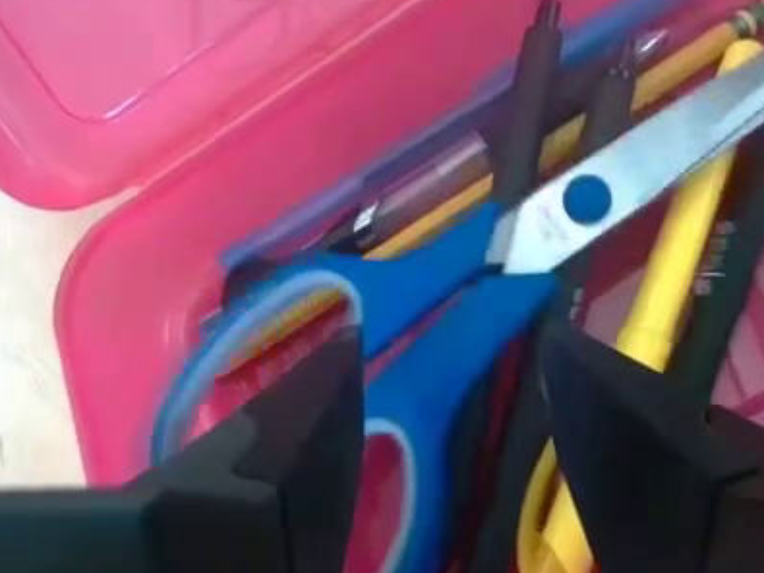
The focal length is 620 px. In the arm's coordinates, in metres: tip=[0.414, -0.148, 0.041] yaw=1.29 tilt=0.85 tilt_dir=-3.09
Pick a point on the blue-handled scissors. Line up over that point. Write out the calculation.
Blue-handled scissors: at (492, 258)
Spot straight below the gripper: (474, 373)
Gap right in the picture ≈ 0.004 m
Gap up in the picture ≈ 0.024 m
Picture right, in the arm's axes = (cos(yaw), sin(yaw)) = (cos(1.29), sin(1.29)) = (0.277, 0.961)
Picture up, in the arm's axes = (-sin(yaw), cos(yaw)) = (-0.961, 0.277)
Move = gap right × picture right + gap up × picture up = 0.004 × (0.277, 0.961) + 0.024 × (-0.961, 0.277) = (-0.022, 0.010) m
Goal = tip + move = (0.414, -0.148) + (-0.022, 0.010) = (0.392, -0.138) m
Length of the move = √((-0.022)² + 0.010²) = 0.024 m
Lined up already (within 0.02 m)? 0.024 ≥ 0.02, so no
